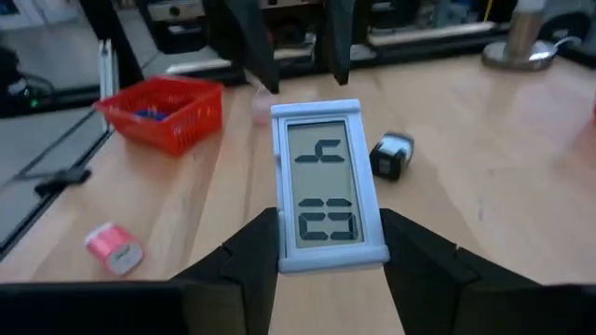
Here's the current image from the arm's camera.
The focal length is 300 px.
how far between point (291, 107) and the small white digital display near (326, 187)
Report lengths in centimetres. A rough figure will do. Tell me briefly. Somewhere around 3 cm.
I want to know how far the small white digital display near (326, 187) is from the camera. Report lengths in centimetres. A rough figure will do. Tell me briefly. About 10 cm from the camera.
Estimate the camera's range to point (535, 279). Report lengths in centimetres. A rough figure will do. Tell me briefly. 20 cm.
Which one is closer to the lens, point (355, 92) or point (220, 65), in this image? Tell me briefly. Point (355, 92) is nearer the lens.
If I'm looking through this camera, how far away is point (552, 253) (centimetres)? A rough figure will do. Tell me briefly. 22 cm, roughly.
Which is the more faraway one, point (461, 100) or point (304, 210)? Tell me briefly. Farther: point (461, 100)
